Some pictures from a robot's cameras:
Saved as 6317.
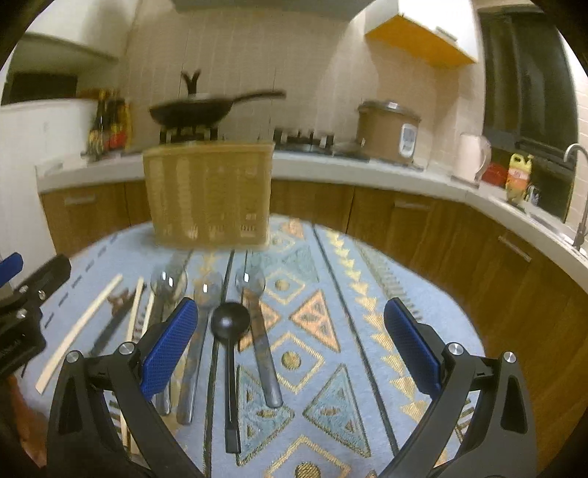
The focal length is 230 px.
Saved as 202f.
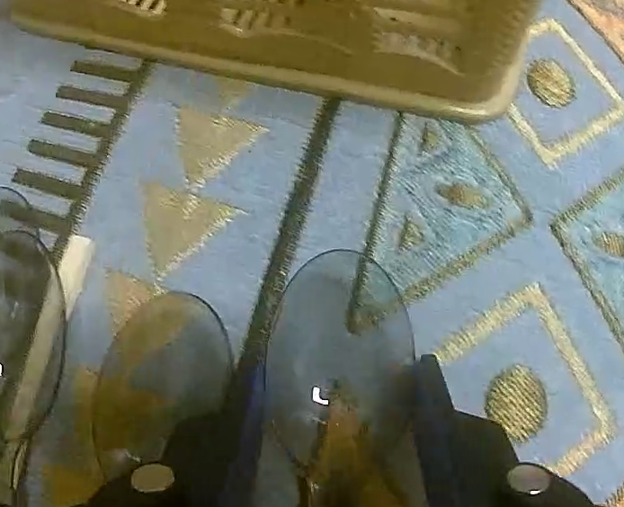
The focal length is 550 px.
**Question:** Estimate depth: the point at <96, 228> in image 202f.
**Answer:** 146 mm

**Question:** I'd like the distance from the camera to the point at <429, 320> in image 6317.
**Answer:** 218 mm

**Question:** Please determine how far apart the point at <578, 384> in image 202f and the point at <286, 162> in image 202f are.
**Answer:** 99 mm

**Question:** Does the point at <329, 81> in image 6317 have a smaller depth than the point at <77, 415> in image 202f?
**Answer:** no

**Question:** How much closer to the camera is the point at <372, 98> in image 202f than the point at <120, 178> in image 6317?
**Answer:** 263 mm

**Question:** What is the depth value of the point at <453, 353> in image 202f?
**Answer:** 132 mm

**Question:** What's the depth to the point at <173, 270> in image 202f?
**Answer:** 141 mm

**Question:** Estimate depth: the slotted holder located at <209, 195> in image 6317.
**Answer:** 278 mm

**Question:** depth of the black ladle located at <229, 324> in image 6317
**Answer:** 186 mm

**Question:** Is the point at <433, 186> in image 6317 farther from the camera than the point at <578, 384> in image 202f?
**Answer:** yes

